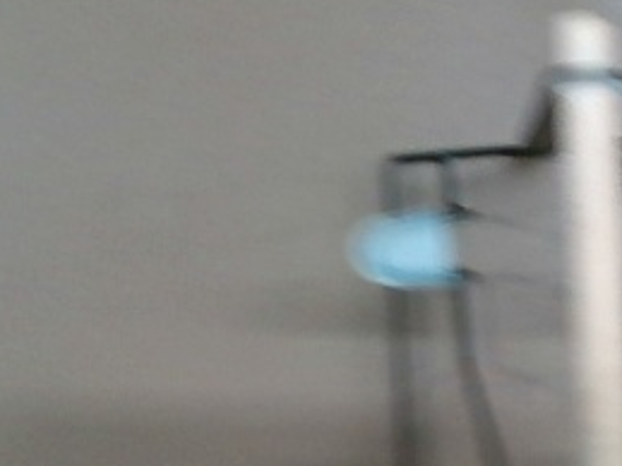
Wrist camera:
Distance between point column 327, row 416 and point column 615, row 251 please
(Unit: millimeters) Roughly 207 mm.
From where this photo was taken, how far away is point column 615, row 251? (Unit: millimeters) About 236 mm.
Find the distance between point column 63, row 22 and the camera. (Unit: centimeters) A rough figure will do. 44 cm, roughly.
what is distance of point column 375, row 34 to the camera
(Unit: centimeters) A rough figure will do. Looks like 41 cm.
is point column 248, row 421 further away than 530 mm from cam no
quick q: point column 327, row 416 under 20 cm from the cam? no
